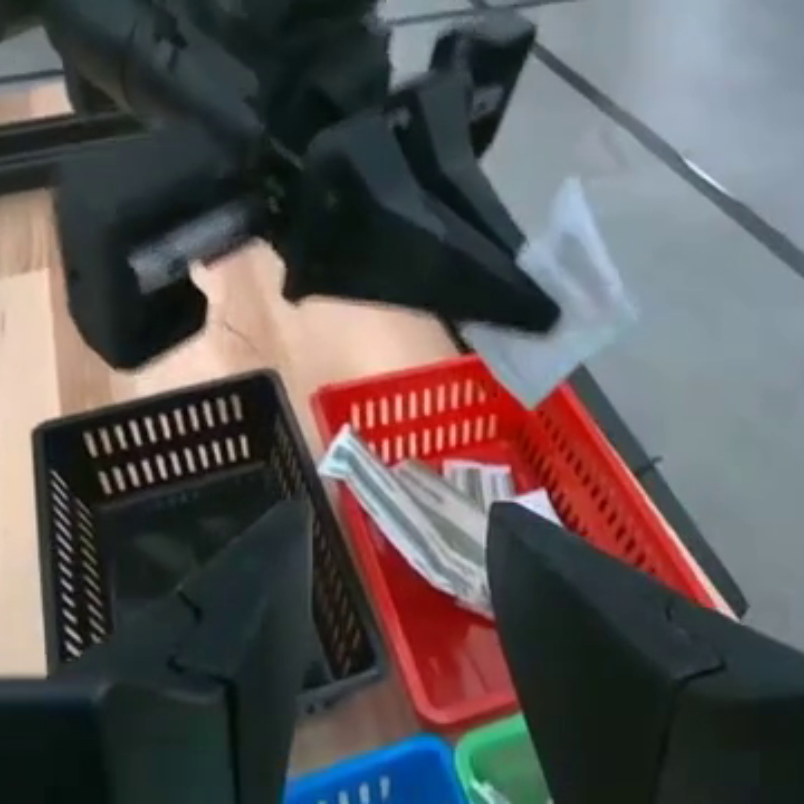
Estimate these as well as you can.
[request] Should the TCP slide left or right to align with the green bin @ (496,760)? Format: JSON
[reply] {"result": "right"}
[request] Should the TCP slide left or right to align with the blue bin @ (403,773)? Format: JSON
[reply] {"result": "right"}
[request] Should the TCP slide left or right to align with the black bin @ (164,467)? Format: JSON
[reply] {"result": "left"}
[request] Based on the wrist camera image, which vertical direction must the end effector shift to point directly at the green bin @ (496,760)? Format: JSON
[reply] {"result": "down"}
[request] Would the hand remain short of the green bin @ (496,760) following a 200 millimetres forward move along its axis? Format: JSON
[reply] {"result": false}
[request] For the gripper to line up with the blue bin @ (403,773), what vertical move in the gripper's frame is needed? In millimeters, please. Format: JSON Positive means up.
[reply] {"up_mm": -130}
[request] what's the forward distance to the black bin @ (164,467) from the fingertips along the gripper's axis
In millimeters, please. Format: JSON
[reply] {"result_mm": 222}
